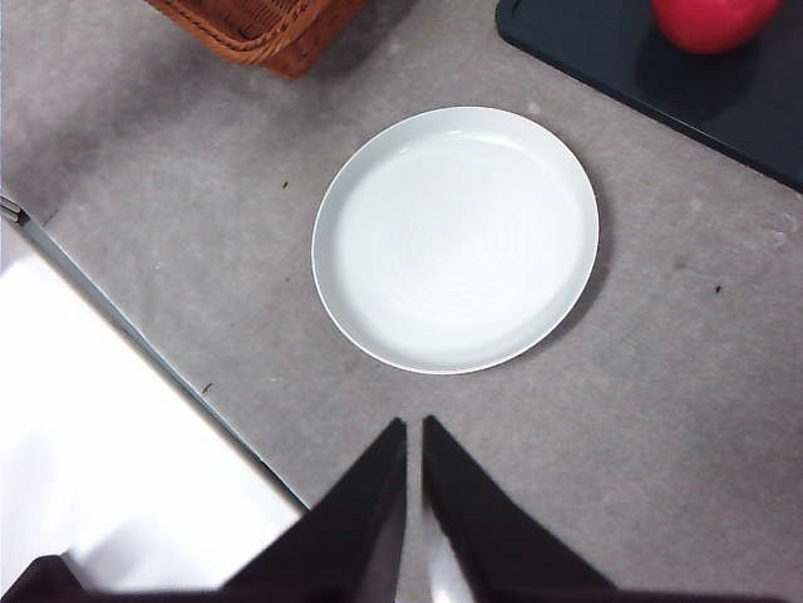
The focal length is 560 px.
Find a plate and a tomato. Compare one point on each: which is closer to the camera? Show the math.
Plate: at (454, 240), depth ≈ 37.5 cm
Tomato: at (715, 20), depth ≈ 32.9 cm
Comparison: 32.9 < 37.5
Closer to the camera: tomato
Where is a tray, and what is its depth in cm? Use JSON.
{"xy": [602, 57], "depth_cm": 39.1}
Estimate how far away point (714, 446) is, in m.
0.31
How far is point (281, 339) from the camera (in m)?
0.39
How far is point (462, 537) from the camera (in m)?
0.08
